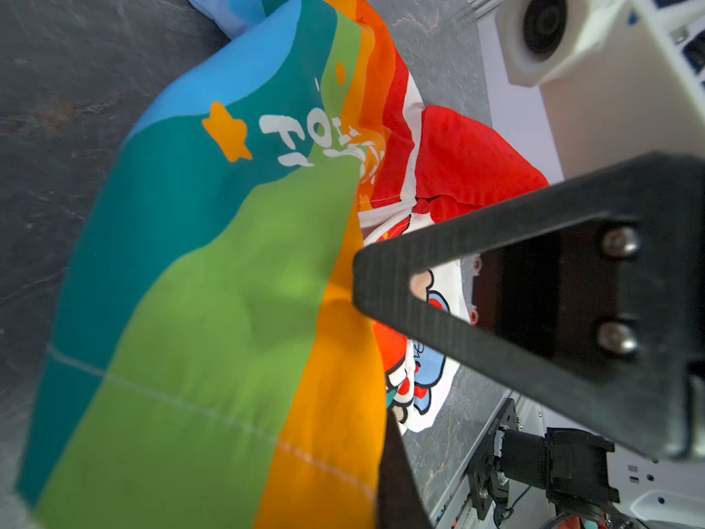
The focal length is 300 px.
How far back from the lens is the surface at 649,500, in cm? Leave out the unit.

31.3

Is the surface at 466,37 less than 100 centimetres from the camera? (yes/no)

yes

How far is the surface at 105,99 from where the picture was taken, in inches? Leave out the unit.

5.7

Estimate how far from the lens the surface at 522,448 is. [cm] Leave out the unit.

42.4

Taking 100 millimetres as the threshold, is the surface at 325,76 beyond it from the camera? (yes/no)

yes

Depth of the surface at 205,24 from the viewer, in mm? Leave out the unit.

183

